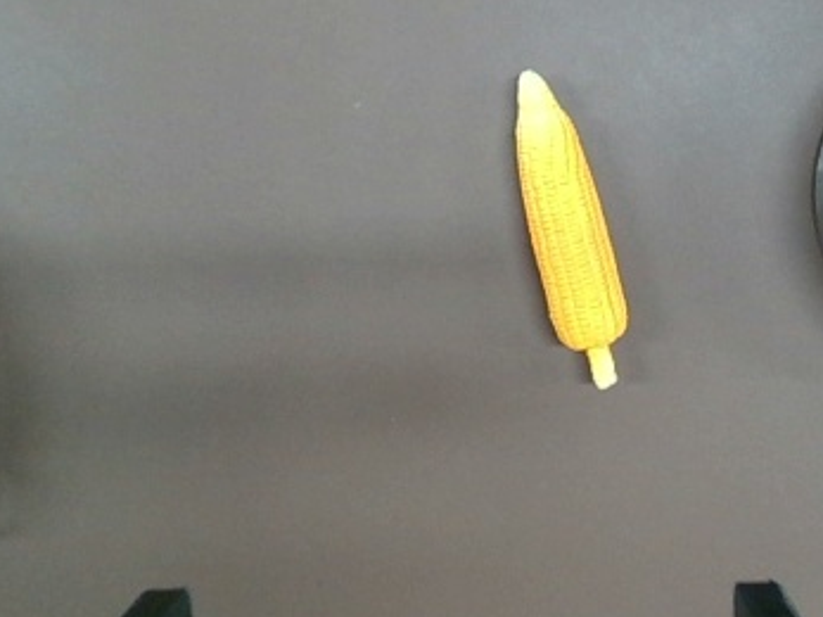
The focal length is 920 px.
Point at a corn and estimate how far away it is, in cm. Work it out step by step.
Location: (565, 224)
Edges: (528, 71), (606, 384)
Span in the image = √((606 - 528)² + (384 - 71)²) = 323 px
True span ≈ 20.9 cm
Depth = focal length · true span / span in the image = 920 · 20.9 / 323 = 59.5 cm
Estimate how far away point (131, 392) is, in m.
0.637
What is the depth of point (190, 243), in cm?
62.1
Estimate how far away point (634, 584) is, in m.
0.647
